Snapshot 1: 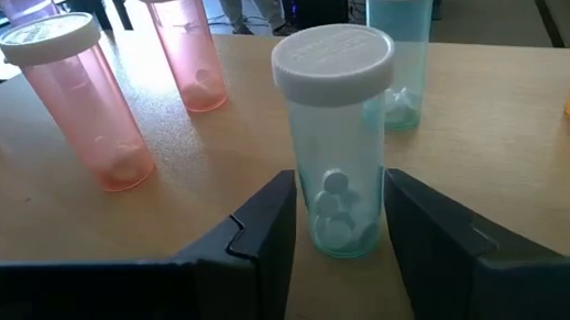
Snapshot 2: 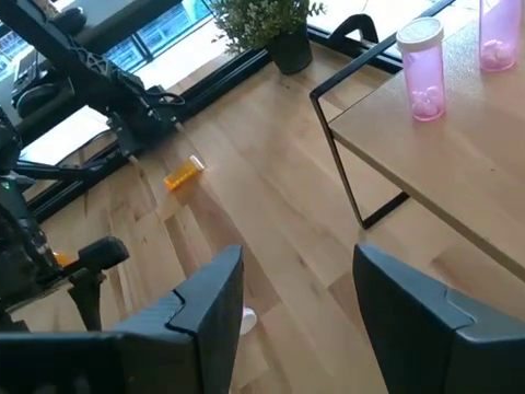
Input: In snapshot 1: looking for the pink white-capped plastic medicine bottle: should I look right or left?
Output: left
